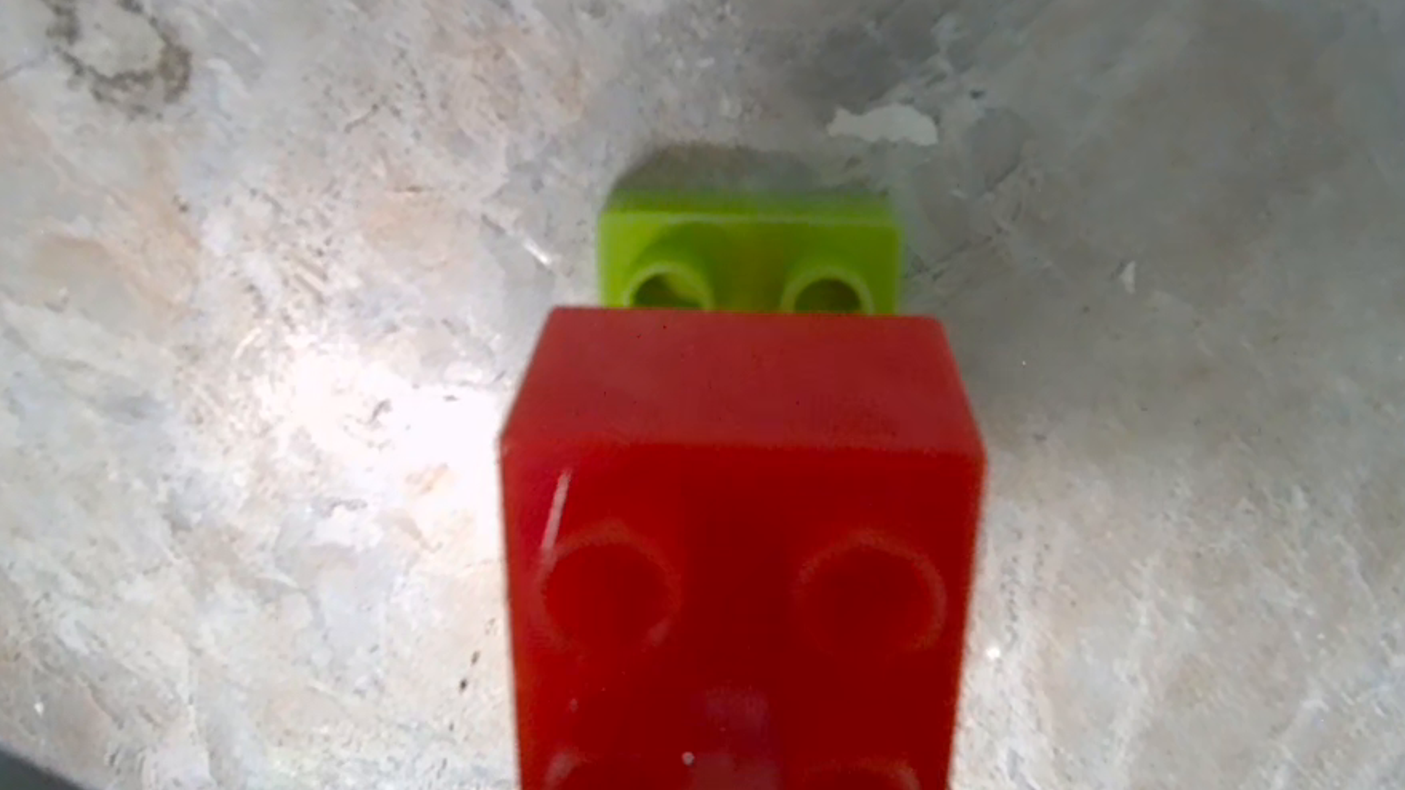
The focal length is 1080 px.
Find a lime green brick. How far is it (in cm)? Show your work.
Location: (665, 255)
Edges: (598, 247), (901, 254)
Size in the image = √((901 − 598)² + (254 − 247)²) = 303 px
True size ≈ 3.2 cm
Distance = focal length × true size / size in the image = 1080 × 3.2 / 303 = 11.4 cm
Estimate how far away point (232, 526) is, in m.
0.13
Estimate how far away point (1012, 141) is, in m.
0.12
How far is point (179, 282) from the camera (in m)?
0.12
